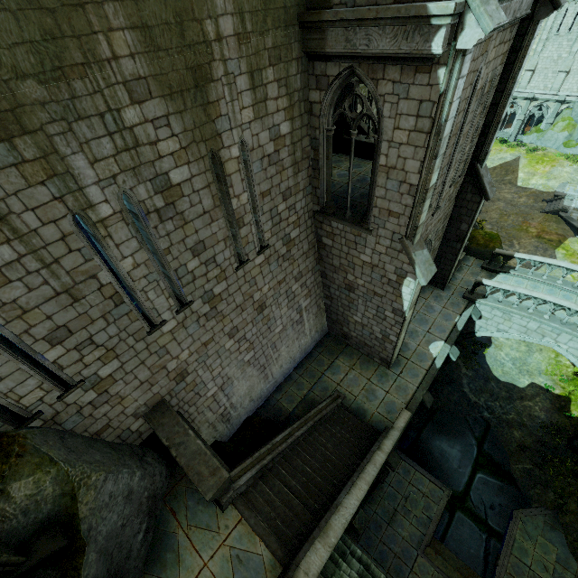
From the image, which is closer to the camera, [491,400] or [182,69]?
[182,69]

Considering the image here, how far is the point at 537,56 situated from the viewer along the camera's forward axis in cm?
3478

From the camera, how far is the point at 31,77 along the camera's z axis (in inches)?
166

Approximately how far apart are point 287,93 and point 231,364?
8.92 metres

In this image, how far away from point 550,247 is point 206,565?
35.4m

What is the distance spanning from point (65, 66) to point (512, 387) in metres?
25.4

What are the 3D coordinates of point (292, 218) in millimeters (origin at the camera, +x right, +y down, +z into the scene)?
(114, -2555, 10414)

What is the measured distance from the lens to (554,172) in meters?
34.2

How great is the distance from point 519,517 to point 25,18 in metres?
24.0

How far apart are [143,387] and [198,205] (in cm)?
539

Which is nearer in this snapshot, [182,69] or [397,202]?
[182,69]

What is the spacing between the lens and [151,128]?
5703 mm

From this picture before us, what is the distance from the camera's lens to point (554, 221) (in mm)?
29328

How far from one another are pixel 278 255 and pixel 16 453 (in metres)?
8.23

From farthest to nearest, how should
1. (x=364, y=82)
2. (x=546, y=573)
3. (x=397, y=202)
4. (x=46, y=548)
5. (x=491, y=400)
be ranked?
(x=491, y=400) → (x=546, y=573) → (x=397, y=202) → (x=364, y=82) → (x=46, y=548)

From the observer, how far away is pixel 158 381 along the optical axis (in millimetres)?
8617

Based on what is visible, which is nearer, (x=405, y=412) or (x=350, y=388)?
(x=405, y=412)

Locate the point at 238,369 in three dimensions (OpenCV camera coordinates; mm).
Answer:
(-1954, 3151, 11266)

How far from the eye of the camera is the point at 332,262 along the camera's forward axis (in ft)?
40.1

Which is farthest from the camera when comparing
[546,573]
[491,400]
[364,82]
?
[491,400]

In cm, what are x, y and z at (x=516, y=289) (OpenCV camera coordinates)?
(1155, 2, 1470)

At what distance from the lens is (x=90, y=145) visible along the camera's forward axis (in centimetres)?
510

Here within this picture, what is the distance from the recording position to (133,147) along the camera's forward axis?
561 centimetres
